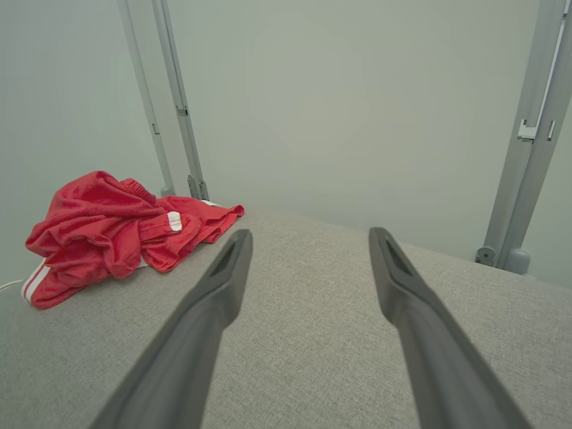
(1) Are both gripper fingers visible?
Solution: Yes, both are visible.
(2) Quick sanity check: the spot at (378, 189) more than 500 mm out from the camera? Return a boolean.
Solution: True
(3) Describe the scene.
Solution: A crumpled red garment with white stripes lies on a grey, textured surface at the left. Pale panels with metal posts stand behind it, and two grey gripper fingers reach in from the bottom.
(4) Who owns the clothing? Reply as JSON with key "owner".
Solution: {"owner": "can't tell from the photo"}
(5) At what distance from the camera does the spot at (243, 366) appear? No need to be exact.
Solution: The distance between the lens and the spot at (243, 366) is 253 mm.
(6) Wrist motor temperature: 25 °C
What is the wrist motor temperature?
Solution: 25 °C
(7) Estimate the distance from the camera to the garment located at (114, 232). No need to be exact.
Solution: The distance from the camera to the garment located at (114, 232) is 385 mm.
